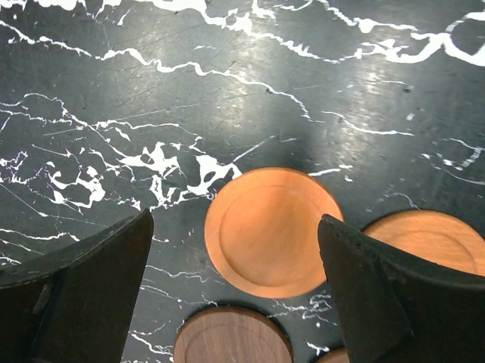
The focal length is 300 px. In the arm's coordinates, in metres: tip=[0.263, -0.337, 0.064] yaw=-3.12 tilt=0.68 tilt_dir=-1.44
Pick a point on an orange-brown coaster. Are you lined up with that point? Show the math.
Orange-brown coaster: pixel (263, 218)
Where the gripper would land if lowered straight down: (240, 201)
Gap right in the image ≈ 0.015 m
Gap up in the image ≈ -0.011 m
Image right, in the arm's axes = (cos(yaw), sin(yaw)) = (cos(-3.12), sin(-3.12)) = (-1.000, -0.022)
Image up, in the arm's axes = (-sin(yaw), cos(yaw)) = (0.022, -1.000)
Move = gap right · image right + gap up · image up = 0.015 · (-1.000, -0.022) + (-0.011) · (0.022, -1.000) = (-0.015, 0.011) m
New position = tip + move = (0.263, -0.337) + (-0.015, 0.011) = (0.248, -0.326) m
Distance to move = √((-0.015)² + 0.011²) = 0.019 m
Lined up (within 0.02 m)? 0.019 < 0.02, so yes
